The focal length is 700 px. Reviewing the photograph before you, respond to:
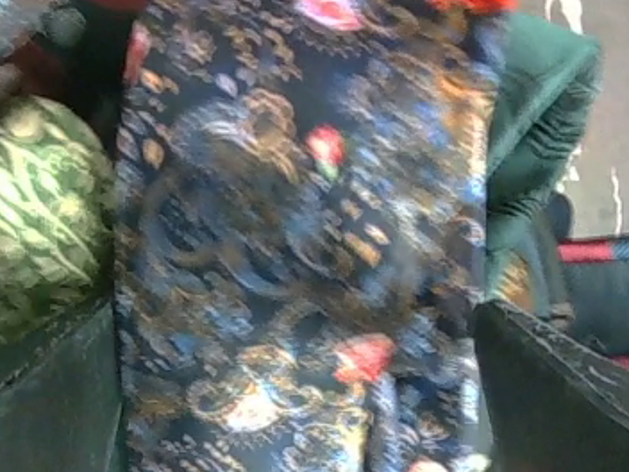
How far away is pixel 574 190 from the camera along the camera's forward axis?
0.31 metres

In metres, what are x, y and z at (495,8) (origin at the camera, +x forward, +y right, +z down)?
(0.119, 0.031, -0.039)

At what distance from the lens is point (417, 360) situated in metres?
0.15

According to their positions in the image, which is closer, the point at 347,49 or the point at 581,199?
the point at 347,49

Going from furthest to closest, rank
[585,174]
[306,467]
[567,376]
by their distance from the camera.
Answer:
[585,174]
[306,467]
[567,376]

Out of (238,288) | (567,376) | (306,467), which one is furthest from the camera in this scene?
(306,467)

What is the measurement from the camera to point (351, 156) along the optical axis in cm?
11.1

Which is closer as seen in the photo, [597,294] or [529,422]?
[529,422]

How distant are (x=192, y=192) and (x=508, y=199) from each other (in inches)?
3.62

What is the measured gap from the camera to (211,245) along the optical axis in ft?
0.40

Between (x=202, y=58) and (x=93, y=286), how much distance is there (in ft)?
0.16

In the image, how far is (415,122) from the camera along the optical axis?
0.11 meters

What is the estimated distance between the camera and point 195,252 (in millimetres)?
123

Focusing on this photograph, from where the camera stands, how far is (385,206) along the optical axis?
0.11 meters

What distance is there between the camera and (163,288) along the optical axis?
126 millimetres

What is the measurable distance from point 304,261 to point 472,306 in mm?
51

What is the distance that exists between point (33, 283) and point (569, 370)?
3.48 inches

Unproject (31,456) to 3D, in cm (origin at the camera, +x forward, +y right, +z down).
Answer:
(9.3, -3.8, 2.9)

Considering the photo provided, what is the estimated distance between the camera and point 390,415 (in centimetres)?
15.9

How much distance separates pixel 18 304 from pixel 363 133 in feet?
0.22

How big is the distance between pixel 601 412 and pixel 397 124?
0.167 ft

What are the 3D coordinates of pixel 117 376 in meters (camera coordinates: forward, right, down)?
(0.133, -0.038, 0.027)

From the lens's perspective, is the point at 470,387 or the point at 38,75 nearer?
the point at 38,75
